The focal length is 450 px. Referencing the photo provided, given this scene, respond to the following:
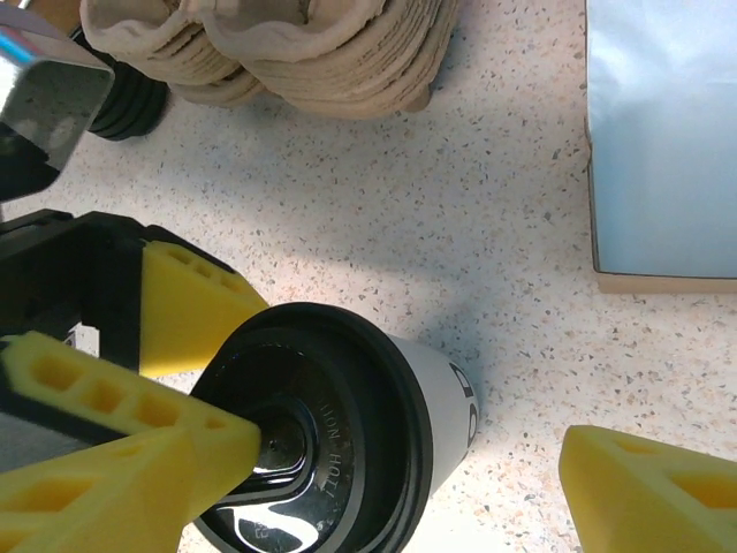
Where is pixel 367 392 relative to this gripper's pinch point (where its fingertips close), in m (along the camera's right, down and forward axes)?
(-0.002, -0.003, 0.034)

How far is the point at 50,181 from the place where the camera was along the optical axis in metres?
0.13

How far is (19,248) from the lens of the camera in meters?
0.13

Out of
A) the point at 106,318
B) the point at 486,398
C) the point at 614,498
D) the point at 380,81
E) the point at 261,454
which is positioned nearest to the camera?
the point at 614,498

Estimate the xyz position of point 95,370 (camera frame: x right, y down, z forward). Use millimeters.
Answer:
(-65, 21, 105)

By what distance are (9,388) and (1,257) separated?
0.173ft

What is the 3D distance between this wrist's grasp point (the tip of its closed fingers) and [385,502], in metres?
0.04

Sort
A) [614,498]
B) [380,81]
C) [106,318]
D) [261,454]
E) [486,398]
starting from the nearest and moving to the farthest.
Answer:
1. [614,498]
2. [261,454]
3. [106,318]
4. [380,81]
5. [486,398]

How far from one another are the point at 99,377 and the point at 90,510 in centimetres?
5.0

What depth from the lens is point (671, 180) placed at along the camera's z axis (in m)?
0.17

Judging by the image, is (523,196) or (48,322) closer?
(48,322)

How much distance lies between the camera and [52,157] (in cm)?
12.6

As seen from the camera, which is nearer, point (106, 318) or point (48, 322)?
point (48, 322)

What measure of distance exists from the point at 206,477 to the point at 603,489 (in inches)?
3.33

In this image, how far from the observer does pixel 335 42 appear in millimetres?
175

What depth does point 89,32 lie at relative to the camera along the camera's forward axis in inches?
10.04

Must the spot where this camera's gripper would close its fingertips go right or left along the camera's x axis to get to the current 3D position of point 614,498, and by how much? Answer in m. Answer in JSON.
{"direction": "right", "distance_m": 0.039}

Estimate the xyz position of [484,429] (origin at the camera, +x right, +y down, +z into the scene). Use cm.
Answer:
(5.6, 7.3, 22.1)

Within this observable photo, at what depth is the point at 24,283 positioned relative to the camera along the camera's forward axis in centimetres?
13.3

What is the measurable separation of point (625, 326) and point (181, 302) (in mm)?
188

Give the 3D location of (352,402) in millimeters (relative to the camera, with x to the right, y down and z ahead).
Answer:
(-5, 33, 122)

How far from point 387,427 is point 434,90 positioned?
0.21 meters

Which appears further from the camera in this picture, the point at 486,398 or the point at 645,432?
the point at 486,398

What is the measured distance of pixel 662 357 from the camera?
190mm

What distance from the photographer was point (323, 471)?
0.12 metres

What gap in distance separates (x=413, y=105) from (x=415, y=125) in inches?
0.61

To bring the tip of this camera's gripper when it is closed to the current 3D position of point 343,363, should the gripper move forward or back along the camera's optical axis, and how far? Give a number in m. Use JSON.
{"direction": "forward", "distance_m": 0.038}
